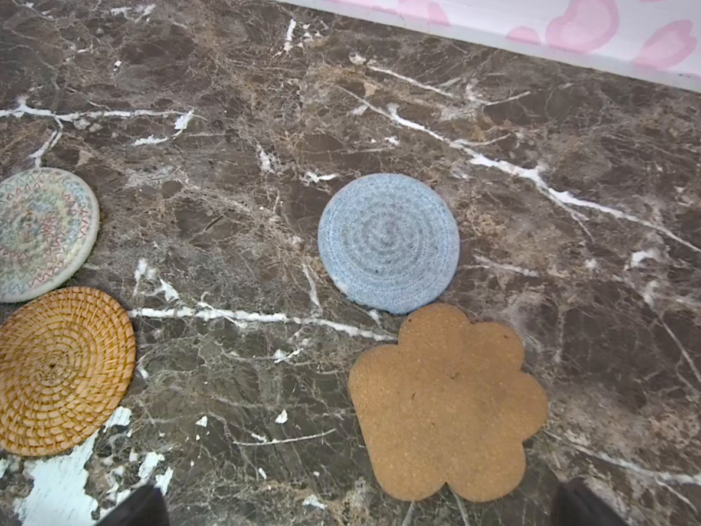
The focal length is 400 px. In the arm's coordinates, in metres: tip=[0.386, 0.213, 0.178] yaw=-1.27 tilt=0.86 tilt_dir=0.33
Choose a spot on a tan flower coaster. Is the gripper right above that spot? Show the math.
Tan flower coaster: at (449, 404)
Spot straight below the gripper: (361, 474)
Gap right in the picture ≈ 0.057 m
Gap up in the picture ≈ 0.038 m
Picture right, in the arm's axes = (cos(yaw), sin(yaw)) = (cos(-1.27), sin(-1.27)) = (0.296, -0.955)
Picture up, in the arm's axes = (-sin(yaw), cos(yaw)) = (0.955, 0.296)
Move = gap right × picture right + gap up × picture up = 0.057 × (0.296, -0.955) + 0.038 × (0.955, 0.296) = (0.053, -0.043) m
Target = tip + move = (0.386, 0.213) + (0.053, -0.043) = (0.439, 0.170) m
Length of the move = √(0.053² + (-0.043)²) = 0.068 m
Lined up (within 0.02 m)? 0.068 ≥ 0.02, so no
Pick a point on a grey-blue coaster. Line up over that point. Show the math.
Grey-blue coaster: at (386, 229)
Spot straight below the gripper: (361, 474)
Gap right in the picture ≈ 0.020 m
Gap up in the picture ≈ 0.156 m
Picture right, in the arm's axes = (cos(yaw), sin(yaw)) = (cos(-1.27), sin(-1.27)) = (0.296, -0.955)
Picture up, in the arm's axes = (-sin(yaw), cos(yaw)) = (0.955, 0.296)
Move = gap right × picture right + gap up × picture up = 0.020 × (0.296, -0.955) + 0.156 × (0.955, 0.296) = (0.155, 0.027) m
Target = tip + move = (0.386, 0.213) + (0.155, 0.027) = (0.541, 0.240) m
Length of the move = √(0.155² + 0.027²) = 0.157 m
Lined up to begin with (within 0.02 m)? 0.157 ≥ 0.02, so no
